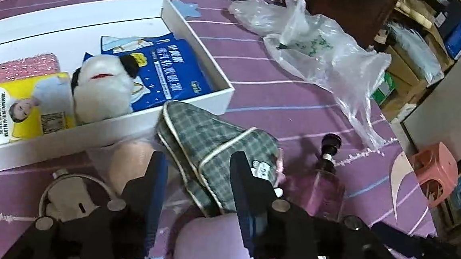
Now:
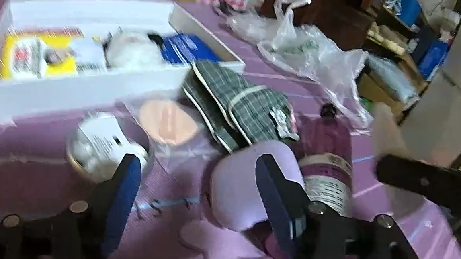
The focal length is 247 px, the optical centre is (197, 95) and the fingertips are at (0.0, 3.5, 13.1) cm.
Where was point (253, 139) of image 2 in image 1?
[224, 204]
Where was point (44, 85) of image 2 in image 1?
[12, 148]
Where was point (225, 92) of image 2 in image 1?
[196, 149]
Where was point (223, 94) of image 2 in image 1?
[194, 151]
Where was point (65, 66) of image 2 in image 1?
[31, 122]
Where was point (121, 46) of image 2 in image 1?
[87, 88]
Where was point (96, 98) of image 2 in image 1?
[66, 150]
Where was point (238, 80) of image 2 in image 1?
[215, 130]
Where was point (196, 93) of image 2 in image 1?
[169, 140]
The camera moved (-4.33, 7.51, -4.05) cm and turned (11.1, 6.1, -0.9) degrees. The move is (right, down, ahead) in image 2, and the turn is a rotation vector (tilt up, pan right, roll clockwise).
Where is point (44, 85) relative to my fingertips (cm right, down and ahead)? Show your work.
Same point in image 1: (12, 148)
Lens distortion: too large to triangulate
Estimated depth ~ 16.2 cm
Right of the camera ~ -11.7 cm
Down from the camera ~ -0.7 cm
Offset = (right, down, depth) - fingertips = (-11.7, -0.7, 16.2) - (0.0, 3.5, 13.1) = (-11.7, -4.2, 3.1) cm
Would the fingertips close on that exact spot? no
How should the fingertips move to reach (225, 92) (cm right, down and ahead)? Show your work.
Same point in image 1: (196, 149)
Lens distortion: small
Without the rotation = (196, 149) rotated by (-11.1, -6.1, 0.9) degrees = (167, 202)
Shift in y = 202 - 92 = 110 px
Pixels from centre = 202 - 95 = 107 px
Depth = (focal length * move down - pixels from centre * move ahead) / shift = (247 * 7.51 - 107 * (-4.05)) / 110 = (1854.97 - (-433.35)) / 110 = 2288.32 / 110 = 20.8 cm
Right of the camera = (x - centre x) * depth / focal length = (225 - 197) * 20.8 / 247 = 2.4 cm
Down from the camera = (y - centre y) * depth / focal length = (92 - 95) * 20.8 / 247 = -0.3 cm
Offset = (right, down, depth) - fingertips = (2.4, -0.3, 20.8) - (0.0, 3.5, 13.1) = (2.4, -3.8, 7.7) cm
Would the fingertips close on that exact spot? no
